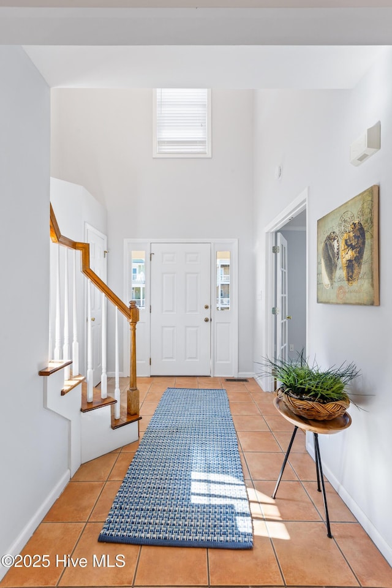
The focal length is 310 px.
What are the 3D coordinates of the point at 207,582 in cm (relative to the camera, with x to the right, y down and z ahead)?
(5, 118, 128)

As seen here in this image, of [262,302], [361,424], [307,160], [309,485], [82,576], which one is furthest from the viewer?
[262,302]

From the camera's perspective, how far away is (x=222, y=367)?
4.36 metres

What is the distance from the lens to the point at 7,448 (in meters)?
1.36

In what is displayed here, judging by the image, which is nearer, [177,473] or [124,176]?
[177,473]

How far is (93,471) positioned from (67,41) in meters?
2.29

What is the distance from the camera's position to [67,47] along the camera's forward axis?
148 cm

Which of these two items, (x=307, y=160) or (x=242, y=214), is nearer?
(x=307, y=160)

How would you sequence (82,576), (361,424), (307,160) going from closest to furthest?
1. (82,576)
2. (361,424)
3. (307,160)

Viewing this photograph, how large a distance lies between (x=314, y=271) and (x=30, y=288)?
1.81 metres

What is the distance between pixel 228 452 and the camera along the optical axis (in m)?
2.28

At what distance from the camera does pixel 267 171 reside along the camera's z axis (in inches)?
139

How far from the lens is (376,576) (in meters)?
1.31

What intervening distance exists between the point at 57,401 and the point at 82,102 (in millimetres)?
4152

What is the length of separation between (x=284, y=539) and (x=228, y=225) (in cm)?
356

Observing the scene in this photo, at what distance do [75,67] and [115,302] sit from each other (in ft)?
4.76

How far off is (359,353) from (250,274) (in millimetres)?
2775

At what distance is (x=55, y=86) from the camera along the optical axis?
5.98ft

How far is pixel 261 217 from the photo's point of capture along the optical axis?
3883 millimetres

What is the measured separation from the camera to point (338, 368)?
185 cm

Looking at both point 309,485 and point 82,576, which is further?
point 309,485

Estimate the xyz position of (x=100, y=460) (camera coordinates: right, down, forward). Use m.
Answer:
(-0.67, 1.17, 2.19)

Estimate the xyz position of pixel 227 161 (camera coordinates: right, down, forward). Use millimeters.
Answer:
(438, -1843, 4340)
